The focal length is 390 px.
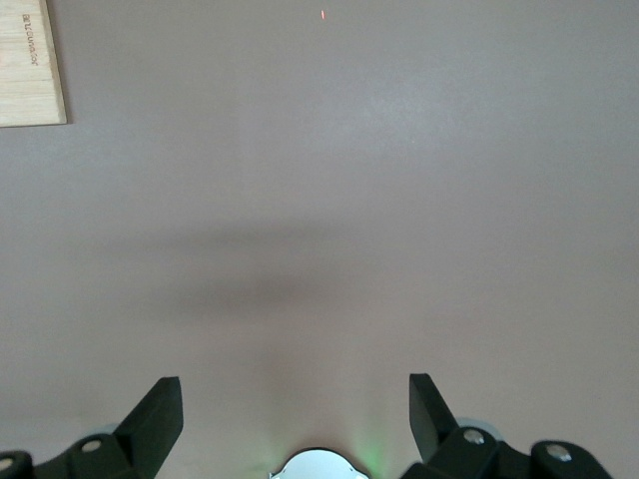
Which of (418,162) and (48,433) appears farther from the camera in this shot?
(48,433)

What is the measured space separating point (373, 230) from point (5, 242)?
631 millimetres

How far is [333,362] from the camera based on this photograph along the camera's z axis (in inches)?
26.76

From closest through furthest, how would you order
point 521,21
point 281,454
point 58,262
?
point 521,21 < point 58,262 < point 281,454

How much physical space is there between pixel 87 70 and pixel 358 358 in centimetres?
64.6

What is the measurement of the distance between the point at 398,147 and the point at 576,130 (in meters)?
0.272

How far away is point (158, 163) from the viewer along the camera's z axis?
624 millimetres

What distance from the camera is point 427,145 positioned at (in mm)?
601

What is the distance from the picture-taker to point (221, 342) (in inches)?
26.80

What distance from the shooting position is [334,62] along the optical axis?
1.913ft

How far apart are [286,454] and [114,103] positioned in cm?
68.2

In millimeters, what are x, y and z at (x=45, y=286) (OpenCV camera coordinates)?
(-487, 81, 673)

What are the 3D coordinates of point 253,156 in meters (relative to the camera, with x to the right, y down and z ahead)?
(-0.110, -0.135, 0.615)

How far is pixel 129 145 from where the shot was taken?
2.033 ft

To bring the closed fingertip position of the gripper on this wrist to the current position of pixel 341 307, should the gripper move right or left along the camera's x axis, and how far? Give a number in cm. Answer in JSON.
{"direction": "right", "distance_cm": 4.5}

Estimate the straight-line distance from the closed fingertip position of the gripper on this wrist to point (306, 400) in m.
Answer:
0.580

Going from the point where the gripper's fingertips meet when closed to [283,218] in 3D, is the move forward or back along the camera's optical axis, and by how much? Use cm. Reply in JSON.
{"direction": "forward", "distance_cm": 46.9}

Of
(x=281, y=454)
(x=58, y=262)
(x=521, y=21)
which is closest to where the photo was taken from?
(x=521, y=21)

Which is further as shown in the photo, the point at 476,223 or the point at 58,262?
the point at 58,262

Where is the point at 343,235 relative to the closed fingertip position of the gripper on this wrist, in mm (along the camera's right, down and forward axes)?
(47, -70, 471)

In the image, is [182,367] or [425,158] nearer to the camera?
[425,158]

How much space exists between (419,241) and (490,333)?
0.670 ft

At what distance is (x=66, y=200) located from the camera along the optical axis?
641mm

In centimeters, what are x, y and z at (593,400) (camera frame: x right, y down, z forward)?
(47.7, 28.1, 67.2)

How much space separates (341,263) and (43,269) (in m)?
0.519

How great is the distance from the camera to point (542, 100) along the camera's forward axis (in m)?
0.580

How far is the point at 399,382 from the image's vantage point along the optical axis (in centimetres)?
68.2
